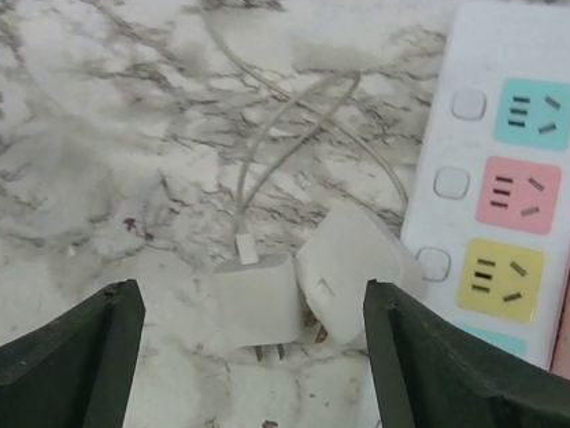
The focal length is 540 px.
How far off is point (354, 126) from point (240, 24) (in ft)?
0.356

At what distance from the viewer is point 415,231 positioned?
269 mm

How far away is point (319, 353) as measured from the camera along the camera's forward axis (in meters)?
0.297

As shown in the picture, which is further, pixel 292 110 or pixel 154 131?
pixel 154 131

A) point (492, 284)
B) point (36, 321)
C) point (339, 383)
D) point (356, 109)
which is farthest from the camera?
point (36, 321)

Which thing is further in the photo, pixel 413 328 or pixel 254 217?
pixel 254 217

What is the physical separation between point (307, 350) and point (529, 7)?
8.46 inches

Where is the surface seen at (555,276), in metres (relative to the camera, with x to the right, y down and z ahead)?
(0.124, 0.029, 0.247)

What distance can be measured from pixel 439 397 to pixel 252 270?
190 millimetres

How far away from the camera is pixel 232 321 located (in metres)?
0.281

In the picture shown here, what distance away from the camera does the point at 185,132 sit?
349 millimetres

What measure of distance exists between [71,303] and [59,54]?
184mm

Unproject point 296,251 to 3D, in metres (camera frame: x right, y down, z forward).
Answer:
(0.007, 0.022, 0.313)

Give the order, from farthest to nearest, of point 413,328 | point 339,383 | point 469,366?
point 339,383, point 413,328, point 469,366

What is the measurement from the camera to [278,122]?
334 millimetres

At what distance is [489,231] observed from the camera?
259 mm

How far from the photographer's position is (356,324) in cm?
26.0

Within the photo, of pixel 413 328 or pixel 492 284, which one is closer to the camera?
pixel 413 328

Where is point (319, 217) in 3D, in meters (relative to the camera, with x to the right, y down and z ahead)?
(0.020, 0.002, 0.314)

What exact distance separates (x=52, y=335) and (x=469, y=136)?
22.8 cm

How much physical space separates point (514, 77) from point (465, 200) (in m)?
0.068

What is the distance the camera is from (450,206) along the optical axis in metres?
0.267

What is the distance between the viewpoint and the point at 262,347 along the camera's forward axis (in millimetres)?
305
